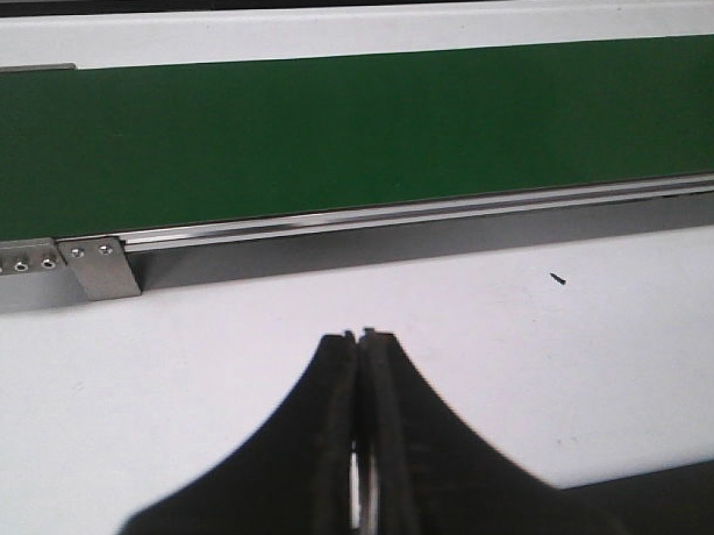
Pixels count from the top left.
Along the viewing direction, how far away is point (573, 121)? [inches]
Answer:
16.6 in
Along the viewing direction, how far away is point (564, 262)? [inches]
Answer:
17.4 in
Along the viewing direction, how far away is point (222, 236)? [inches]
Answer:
14.1 in
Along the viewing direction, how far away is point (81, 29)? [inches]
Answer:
21.1 in
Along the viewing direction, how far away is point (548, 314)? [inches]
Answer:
16.3 in
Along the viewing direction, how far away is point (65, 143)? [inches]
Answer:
14.6 in
